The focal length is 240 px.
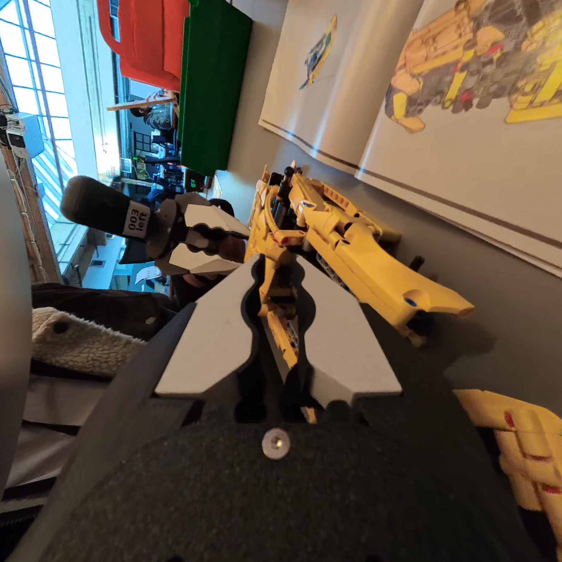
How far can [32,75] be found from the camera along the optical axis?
4.281 m

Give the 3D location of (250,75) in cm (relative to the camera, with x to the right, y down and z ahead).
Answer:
(-5.3, -36.6, 42.0)

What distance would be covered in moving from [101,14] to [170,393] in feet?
3.857

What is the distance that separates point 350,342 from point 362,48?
185mm

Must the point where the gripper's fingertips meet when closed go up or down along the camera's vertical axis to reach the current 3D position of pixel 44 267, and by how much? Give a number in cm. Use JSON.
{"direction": "up", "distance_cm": 24.8}

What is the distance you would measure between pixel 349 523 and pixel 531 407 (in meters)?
0.103

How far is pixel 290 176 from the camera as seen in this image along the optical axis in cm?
19.0

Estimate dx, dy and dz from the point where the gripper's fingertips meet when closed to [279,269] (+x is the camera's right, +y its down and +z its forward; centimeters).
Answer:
(0.0, 0.7, 2.7)

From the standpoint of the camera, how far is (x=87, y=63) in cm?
467.6

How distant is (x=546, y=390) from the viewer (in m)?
0.091

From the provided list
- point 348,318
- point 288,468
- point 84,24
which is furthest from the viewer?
point 84,24

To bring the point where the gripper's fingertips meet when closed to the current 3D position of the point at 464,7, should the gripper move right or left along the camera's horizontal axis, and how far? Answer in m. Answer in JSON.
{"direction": "right", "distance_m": 0.084}

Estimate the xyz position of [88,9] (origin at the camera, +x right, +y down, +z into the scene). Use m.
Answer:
(-3.599, -5.076, 4.409)

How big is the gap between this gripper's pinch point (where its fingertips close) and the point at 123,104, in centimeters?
105.7

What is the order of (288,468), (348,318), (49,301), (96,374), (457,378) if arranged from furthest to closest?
1. (49,301)
2. (96,374)
3. (457,378)
4. (348,318)
5. (288,468)

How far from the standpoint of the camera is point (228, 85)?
0.460 meters

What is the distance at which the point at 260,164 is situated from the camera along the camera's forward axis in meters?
0.369

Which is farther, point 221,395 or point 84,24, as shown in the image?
point 84,24

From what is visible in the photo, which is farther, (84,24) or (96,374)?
(84,24)

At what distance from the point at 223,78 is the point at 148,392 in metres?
0.574

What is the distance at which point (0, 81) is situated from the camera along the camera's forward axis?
3.416m

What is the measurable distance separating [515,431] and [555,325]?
45 mm

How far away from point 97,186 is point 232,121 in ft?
1.258

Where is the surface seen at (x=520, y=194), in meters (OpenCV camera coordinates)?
(0.096, -0.035, 0.095)

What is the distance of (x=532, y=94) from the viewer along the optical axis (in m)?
0.091

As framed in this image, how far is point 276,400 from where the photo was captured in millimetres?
267

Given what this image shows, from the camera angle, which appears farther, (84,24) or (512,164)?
(84,24)
